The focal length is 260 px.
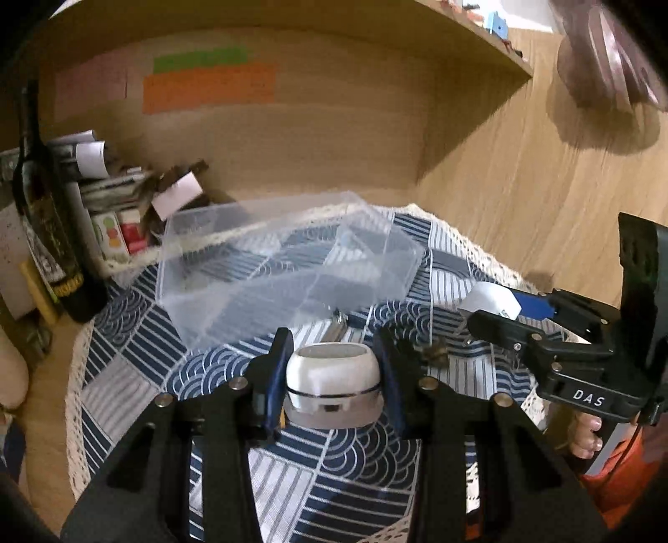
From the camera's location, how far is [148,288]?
0.247 m

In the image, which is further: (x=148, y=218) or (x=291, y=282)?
(x=148, y=218)

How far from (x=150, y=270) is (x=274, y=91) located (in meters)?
0.313

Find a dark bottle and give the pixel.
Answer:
(46, 222)

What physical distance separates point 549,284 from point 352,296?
0.311 m

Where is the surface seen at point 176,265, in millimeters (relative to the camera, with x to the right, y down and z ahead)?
(-177, -5, 249)

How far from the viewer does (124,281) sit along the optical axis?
24.8 centimetres

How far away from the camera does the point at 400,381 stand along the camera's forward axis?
80mm

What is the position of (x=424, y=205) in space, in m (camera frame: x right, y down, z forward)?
(0.195, -0.141, 0.518)

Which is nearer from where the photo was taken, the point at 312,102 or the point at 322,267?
the point at 322,267

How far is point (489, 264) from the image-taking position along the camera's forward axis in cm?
38.4

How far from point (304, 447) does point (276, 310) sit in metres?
0.119

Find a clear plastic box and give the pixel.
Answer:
[288, 267]

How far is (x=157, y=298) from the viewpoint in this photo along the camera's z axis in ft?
0.520

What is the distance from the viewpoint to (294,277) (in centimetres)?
20.4

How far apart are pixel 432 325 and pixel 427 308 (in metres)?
0.027

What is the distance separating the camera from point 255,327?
22.2 cm

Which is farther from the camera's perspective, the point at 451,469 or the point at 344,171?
the point at 344,171

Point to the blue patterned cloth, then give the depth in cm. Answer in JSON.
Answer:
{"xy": [138, 347], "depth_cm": 19.1}

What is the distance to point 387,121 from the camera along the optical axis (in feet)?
1.369
